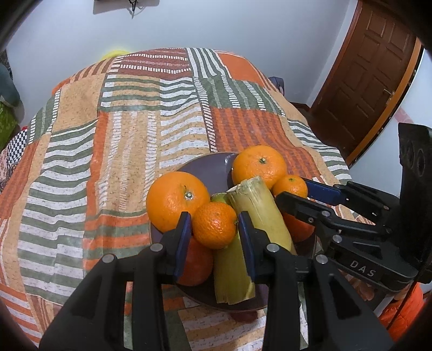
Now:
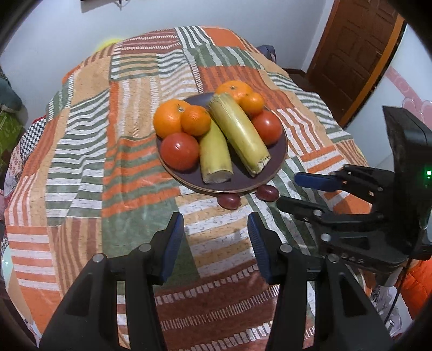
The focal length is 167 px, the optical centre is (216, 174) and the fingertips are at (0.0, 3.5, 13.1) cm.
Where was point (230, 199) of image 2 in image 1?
[248, 316]
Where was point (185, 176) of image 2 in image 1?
[192, 290]
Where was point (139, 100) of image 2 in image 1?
[130, 150]
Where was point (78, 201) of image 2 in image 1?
[56, 286]
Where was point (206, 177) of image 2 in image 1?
[222, 301]
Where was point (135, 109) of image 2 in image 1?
[123, 164]
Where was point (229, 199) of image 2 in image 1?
[246, 316]
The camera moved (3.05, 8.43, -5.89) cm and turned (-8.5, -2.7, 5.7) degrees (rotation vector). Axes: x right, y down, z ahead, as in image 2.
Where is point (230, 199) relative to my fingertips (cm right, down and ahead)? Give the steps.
Match in image 1: (248, 316)
Lens distortion: too large to triangulate
Estimated depth ~ 18.5 cm
Right of the camera = (x - centre x) * depth / focal length = (230 - 216) * 18.5 / 167 = 1.6 cm
Down from the camera = (y - centre y) * depth / focal length = (199 - 174) * 18.5 / 167 = 2.8 cm
Offset = (right, down, depth) - fingertips = (1.6, 2.8, 18.5) - (0.0, 3.5, 13.1) = (1.6, -0.7, 5.4) cm
Between the fingers? no
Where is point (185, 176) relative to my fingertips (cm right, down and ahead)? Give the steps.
Match in image 1: (192, 290)
Lens distortion: too large to triangulate
Estimated depth ~ 19.6 cm
Right of the camera = (x - centre x) * depth / focal length = (185 - 216) * 19.6 / 167 = -3.6 cm
Down from the camera = (y - centre y) * depth / focal length = (176 - 174) * 19.6 / 167 = 0.2 cm
Offset = (right, down, depth) - fingertips = (-3.6, 0.2, 19.6) - (0.0, 3.5, 13.1) = (-3.6, -3.3, 6.5) cm
Between the fingers? no
